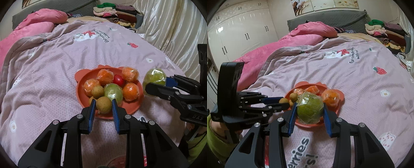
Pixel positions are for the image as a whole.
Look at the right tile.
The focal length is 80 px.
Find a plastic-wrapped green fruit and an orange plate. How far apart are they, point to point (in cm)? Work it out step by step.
Plastic-wrapped green fruit: at (309, 109), depth ≈ 9.7 cm
Orange plate: at (341, 96), depth ≈ 19.1 cm
Offset across the image ≈ 8.2 cm
Depth offset = 19.1 − 9.7 = 9.4 cm
Distance = √(offset across the image² + depth offset²) = √(8.2² + 9.4²) = 12.5 cm
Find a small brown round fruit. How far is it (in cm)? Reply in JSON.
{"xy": [284, 100], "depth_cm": 17.2}
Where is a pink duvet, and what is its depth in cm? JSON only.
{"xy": [278, 45], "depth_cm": 47.4}
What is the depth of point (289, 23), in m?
1.741
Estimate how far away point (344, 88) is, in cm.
21.9
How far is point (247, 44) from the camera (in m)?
1.497
